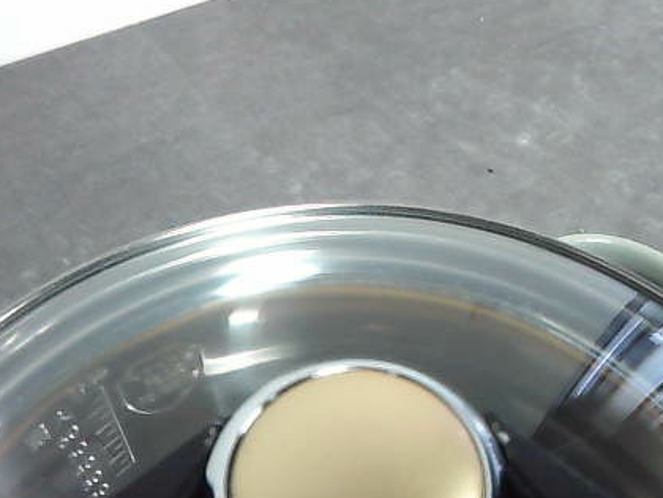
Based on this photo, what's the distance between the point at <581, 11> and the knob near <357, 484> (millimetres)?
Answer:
568 millimetres
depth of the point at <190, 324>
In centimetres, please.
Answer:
17.5 centimetres
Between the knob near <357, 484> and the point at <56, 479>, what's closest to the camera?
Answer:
the knob near <357, 484>
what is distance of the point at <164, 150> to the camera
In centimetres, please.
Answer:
46.8 centimetres
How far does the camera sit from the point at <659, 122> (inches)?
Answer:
18.9 inches
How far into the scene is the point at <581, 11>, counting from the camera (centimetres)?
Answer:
58.1 centimetres
